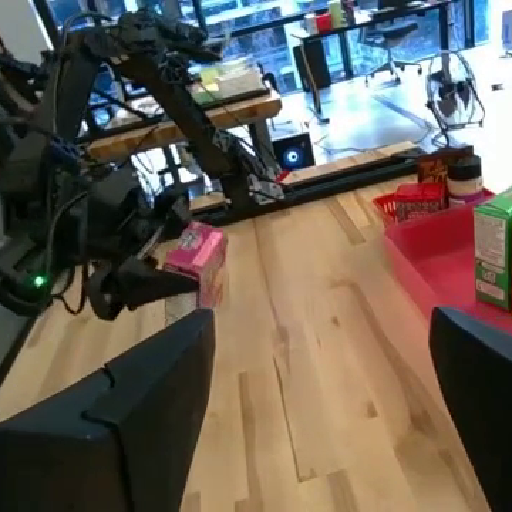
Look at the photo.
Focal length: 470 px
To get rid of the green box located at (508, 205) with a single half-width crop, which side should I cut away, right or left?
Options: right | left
right
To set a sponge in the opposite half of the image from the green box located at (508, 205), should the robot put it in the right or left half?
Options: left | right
left
